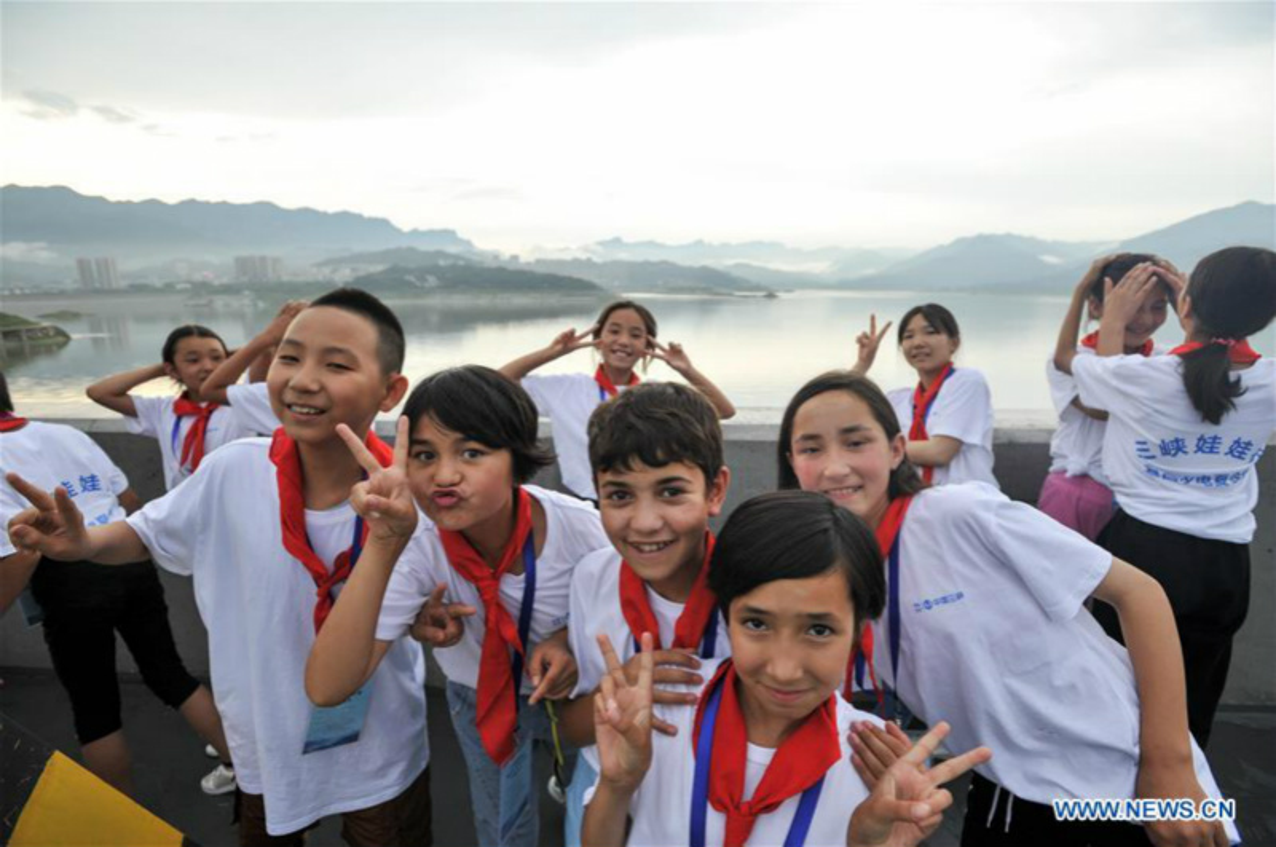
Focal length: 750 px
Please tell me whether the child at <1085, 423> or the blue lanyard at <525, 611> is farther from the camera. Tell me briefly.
Looks like the child.
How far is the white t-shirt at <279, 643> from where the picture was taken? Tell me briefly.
Around 104.1 cm.
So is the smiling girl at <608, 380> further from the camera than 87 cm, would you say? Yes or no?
yes
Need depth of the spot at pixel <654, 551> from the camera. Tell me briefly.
About 89.7 cm.
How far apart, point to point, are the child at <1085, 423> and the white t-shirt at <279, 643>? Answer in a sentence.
It comes to 164.2 cm.
